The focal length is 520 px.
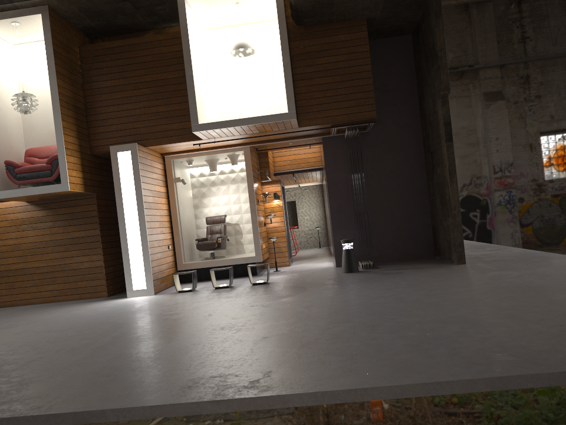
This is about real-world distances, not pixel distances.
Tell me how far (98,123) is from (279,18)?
437 centimetres

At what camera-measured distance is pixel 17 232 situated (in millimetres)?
11194

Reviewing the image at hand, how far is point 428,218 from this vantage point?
1196cm

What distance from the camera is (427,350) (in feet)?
13.9

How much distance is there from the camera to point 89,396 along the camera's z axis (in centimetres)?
393

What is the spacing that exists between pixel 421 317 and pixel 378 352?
1.40m

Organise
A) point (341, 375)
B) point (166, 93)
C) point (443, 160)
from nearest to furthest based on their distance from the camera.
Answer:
point (341, 375)
point (443, 160)
point (166, 93)

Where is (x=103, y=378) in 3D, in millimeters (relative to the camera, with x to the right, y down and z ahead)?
(-1553, 1430, 4446)

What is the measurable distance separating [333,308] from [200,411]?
335cm

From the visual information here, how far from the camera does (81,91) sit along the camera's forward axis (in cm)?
1100

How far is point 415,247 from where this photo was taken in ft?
39.3

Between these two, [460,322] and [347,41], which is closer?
[460,322]

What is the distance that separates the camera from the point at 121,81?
1107cm

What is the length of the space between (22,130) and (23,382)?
813cm

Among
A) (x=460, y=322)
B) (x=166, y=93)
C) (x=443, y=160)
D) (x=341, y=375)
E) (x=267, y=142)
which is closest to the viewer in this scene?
(x=341, y=375)

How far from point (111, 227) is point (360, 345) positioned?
27.7 feet

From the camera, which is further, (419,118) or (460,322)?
(419,118)

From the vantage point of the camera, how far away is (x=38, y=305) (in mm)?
10924

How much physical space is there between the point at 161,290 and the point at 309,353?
7.00m

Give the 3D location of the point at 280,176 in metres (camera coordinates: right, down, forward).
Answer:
(-0.08, -1.05, 15.44)

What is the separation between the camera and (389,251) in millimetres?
12009

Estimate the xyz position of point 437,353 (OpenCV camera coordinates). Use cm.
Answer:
(122, 111, 411)

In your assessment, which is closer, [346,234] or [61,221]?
[61,221]
